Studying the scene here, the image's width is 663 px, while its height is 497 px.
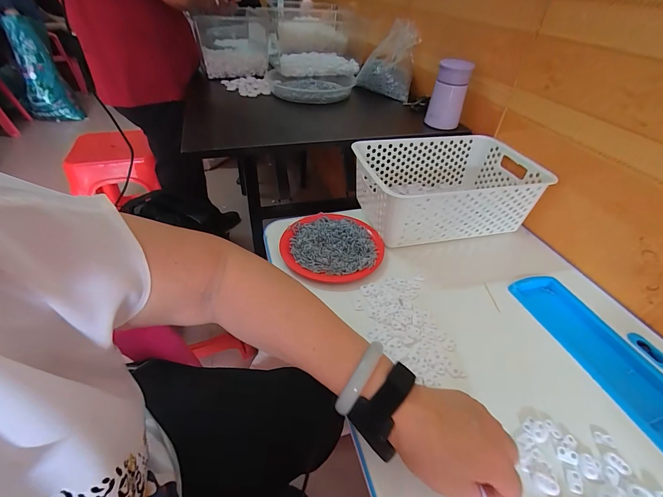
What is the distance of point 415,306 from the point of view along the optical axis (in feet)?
1.490

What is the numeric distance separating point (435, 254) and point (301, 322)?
324 millimetres

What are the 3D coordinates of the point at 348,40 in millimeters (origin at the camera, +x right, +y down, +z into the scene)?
(63, -762, 1173)

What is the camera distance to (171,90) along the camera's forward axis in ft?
2.623

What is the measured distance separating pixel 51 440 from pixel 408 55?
0.985 metres

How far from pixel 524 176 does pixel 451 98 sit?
0.223 meters

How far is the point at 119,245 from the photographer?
0.221m

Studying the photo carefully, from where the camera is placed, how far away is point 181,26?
0.761 m

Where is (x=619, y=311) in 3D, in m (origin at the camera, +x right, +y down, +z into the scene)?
(0.409, 0.089, 0.453)

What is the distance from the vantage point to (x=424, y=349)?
0.400 metres

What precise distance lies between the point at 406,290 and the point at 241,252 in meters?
0.260

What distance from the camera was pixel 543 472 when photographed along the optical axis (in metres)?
0.302

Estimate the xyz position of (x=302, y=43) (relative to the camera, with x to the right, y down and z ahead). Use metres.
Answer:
(-0.114, -0.813, 1.268)

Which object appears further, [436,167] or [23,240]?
[436,167]

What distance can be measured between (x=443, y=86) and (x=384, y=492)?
68.7cm

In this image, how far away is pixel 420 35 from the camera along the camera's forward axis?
84.3cm

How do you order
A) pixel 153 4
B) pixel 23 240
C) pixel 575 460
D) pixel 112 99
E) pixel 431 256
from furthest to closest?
pixel 112 99, pixel 153 4, pixel 431 256, pixel 575 460, pixel 23 240

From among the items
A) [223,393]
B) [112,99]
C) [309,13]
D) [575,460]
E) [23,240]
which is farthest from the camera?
[309,13]

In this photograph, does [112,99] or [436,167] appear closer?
[436,167]

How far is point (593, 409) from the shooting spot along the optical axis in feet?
1.151

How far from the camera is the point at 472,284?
487 mm

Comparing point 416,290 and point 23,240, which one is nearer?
point 23,240

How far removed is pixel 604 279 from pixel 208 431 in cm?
62.6
